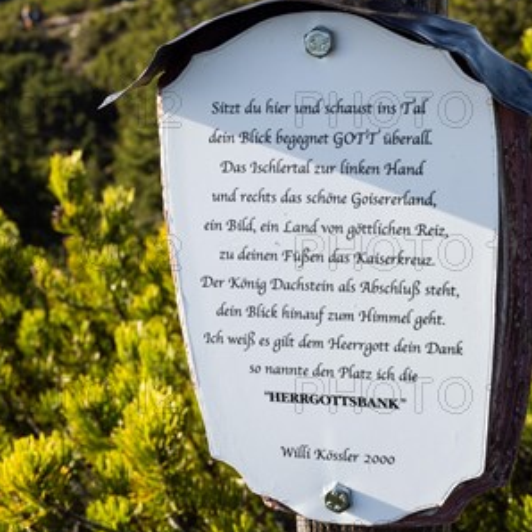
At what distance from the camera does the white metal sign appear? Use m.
Close to 0.971m.

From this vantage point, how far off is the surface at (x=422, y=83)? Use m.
I'd say 0.951m.

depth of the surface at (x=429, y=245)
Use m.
Roughly 0.948m from the viewpoint.

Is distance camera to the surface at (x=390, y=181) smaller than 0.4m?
no

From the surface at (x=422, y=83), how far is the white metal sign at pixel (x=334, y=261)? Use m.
Close to 0.117m.

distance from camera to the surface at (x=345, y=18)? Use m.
Close to 0.962m.

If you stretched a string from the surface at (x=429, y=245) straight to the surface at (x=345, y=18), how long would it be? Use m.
approx 0.140m

